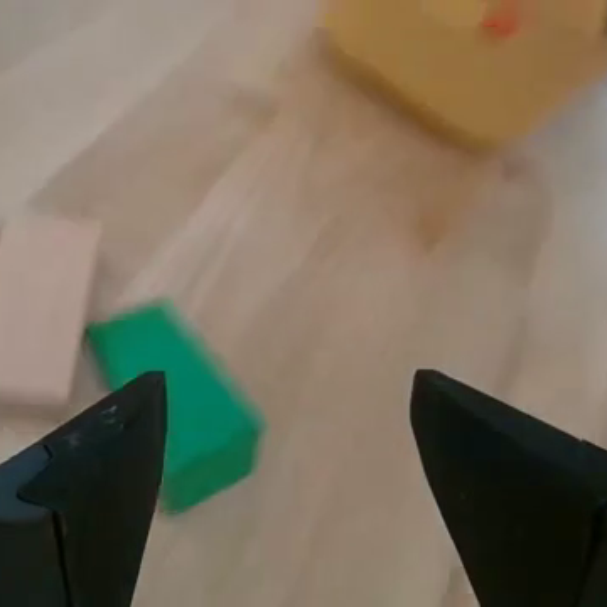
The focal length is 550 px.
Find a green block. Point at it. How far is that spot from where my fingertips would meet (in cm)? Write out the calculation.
Where the fingertips would meet: pixel (286, 404), depth ≈ 11.0 cm
Green block: pixel (142, 343), depth ≈ 16.6 cm
Ahead = object depth − fingertip depth = 16.6 − 11.0 = 5.6 cm
Right of the fingertips ≈ -3.8 cm
Down from the fingertips ≈ -0.9 cm
Total distance = √(ahead² + right² + down²) = √(5.6² + (-3.8)² + (-0.9)²) = 6.8 cm
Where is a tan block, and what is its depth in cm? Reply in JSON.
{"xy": [19, 361], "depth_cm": 14.9}
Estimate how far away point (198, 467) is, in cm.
14.6
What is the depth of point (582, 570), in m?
0.061
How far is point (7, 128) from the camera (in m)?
0.201
